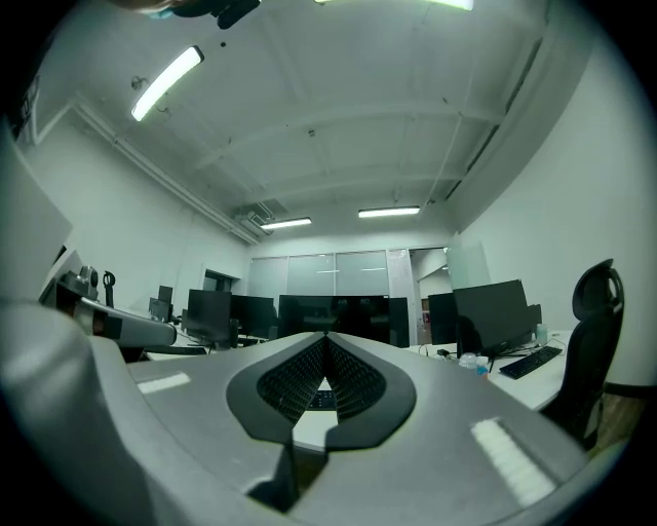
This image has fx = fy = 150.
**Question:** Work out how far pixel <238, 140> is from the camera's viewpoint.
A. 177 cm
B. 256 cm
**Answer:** A

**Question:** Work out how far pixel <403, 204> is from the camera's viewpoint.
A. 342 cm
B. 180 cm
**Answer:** A

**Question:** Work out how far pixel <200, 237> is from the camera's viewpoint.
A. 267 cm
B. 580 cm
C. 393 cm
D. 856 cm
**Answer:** A

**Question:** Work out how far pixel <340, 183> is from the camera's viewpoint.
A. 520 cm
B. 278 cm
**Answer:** B

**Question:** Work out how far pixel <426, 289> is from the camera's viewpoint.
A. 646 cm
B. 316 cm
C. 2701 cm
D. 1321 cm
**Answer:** B

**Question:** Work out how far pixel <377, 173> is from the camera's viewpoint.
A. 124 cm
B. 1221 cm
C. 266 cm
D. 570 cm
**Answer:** C

